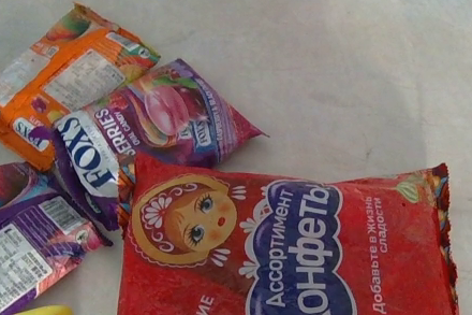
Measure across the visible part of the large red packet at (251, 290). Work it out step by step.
Actual size ~ 20.3 cm
Endpoints: (121, 290), (453, 290)
Size in pixels = 453 - 121 = 332 px
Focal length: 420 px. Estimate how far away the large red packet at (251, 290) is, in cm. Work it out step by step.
Depth = focal length * actual size / size in pixels = 420 * 20.3 / 332 = 25.7 cm
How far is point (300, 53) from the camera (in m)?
0.421
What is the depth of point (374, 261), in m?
0.255
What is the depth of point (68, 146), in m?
0.332
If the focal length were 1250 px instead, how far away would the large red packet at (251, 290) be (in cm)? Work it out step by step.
Depth = focal length * actual size / size in pixels = 1250 * 20.3 / 332 = 76.4 cm
